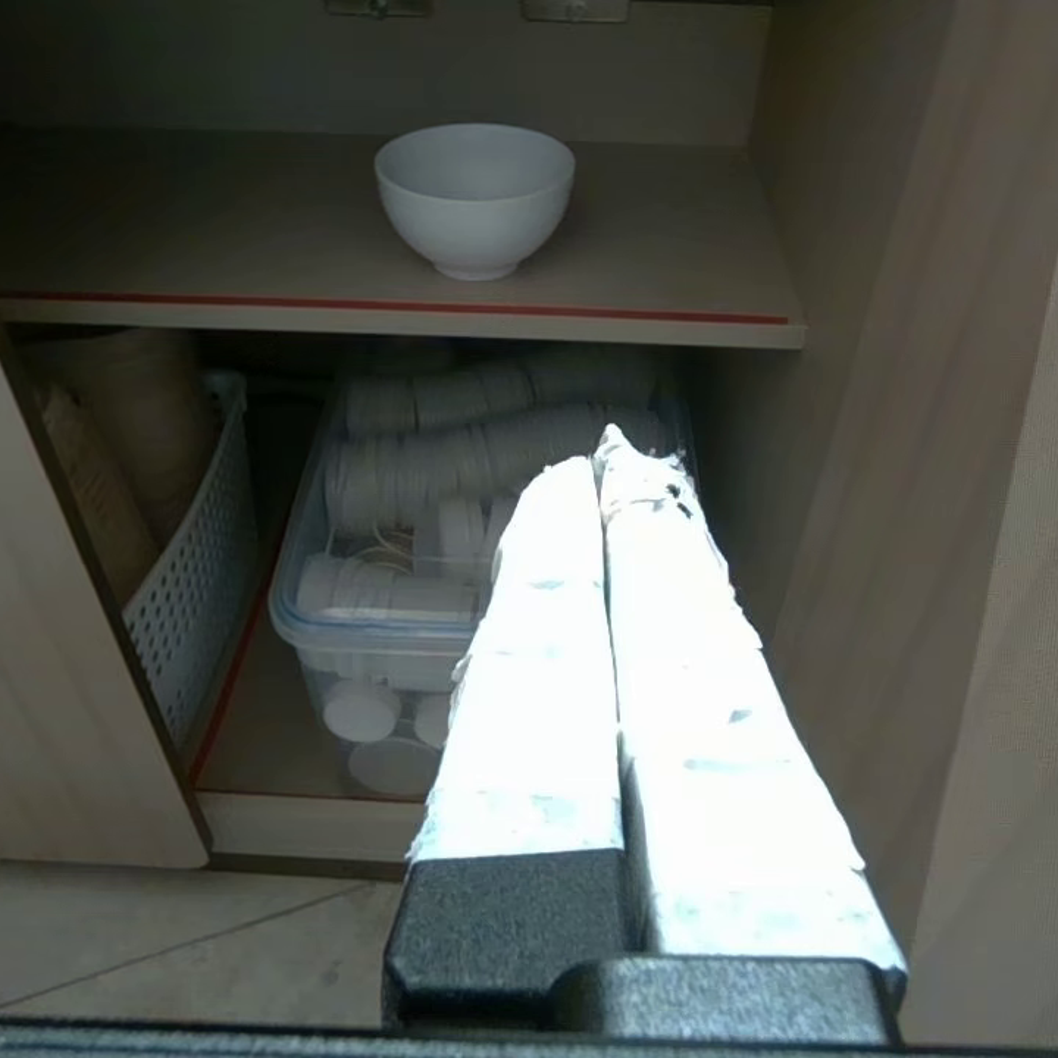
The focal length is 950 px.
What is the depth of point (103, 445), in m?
0.684
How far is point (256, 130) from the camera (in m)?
0.741
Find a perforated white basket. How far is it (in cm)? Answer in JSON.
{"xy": [187, 600], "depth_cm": 76.8}
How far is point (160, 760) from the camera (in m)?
0.652
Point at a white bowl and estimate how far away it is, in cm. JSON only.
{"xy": [475, 178], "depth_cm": 60.1}
